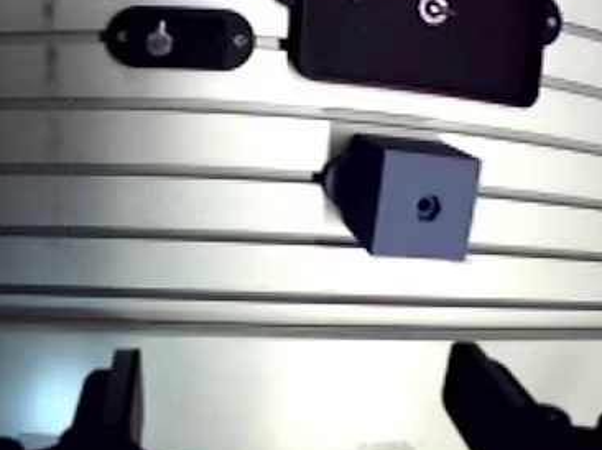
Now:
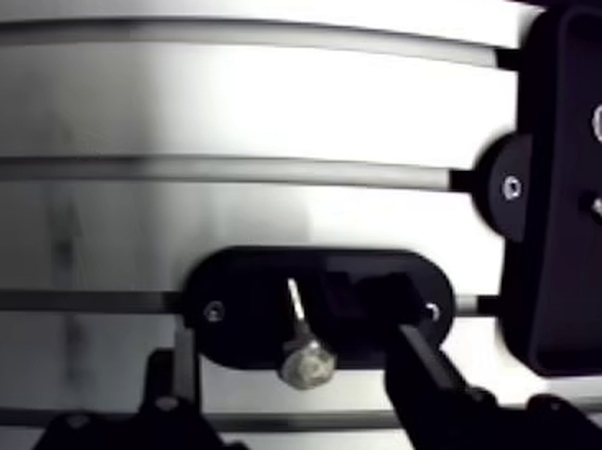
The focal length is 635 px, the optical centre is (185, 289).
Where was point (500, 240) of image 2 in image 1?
[286, 7]
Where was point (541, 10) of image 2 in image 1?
out of view
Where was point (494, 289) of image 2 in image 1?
[285, 35]
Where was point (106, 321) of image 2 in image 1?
[68, 47]
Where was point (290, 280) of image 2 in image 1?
[161, 20]
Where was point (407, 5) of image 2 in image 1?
out of view
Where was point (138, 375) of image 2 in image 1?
[84, 76]
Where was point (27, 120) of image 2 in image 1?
out of view
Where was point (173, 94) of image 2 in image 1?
out of view
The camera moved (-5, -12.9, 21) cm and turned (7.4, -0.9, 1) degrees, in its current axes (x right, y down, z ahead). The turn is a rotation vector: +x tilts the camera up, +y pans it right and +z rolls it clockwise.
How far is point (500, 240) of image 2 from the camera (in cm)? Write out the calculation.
Match in image 1: (286, 7)
Lens distortion: too large to triangulate
Estimated depth ≈ 22.9 cm
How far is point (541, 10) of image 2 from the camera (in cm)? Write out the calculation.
Match in image 1: out of view, so can't triangulate
Estimated depth ≈ 20.4 cm
